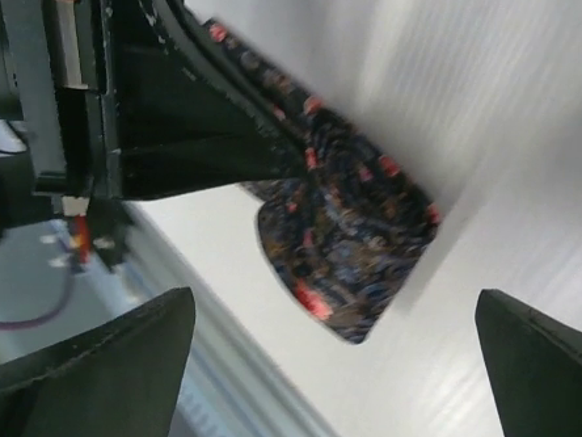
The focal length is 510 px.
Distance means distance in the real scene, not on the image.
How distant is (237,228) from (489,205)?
179 millimetres

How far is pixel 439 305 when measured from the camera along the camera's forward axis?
242 mm

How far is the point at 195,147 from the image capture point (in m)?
0.220

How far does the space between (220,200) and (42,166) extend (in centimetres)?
16.5

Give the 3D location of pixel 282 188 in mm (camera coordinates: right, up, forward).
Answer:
(-4, 14, 252)

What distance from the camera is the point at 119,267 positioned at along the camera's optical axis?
0.485m

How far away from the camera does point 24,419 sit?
0.230 feet

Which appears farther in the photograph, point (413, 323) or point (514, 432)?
point (413, 323)

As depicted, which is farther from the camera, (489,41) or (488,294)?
(489,41)

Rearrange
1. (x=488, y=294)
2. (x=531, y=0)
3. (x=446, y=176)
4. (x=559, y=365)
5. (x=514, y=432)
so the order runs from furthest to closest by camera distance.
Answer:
(x=446, y=176), (x=531, y=0), (x=488, y=294), (x=514, y=432), (x=559, y=365)

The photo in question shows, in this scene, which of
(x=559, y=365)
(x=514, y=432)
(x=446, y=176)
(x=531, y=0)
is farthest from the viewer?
(x=446, y=176)

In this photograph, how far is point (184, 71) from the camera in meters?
0.197

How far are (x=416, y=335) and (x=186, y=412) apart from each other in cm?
26.5

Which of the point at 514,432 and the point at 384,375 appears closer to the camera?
the point at 514,432

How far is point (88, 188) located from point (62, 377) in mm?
139

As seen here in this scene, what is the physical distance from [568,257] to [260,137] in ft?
0.458

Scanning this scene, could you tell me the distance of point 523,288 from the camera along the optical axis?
0.211 m

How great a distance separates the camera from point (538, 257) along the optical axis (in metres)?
0.204

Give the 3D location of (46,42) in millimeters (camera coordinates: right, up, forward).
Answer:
(-78, 56, 168)

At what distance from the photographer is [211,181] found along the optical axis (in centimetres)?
23.4

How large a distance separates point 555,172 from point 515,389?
116 millimetres

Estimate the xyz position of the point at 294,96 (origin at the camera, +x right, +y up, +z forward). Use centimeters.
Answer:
(0.2, 6.0, 25.6)

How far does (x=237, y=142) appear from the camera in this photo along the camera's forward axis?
0.740 feet
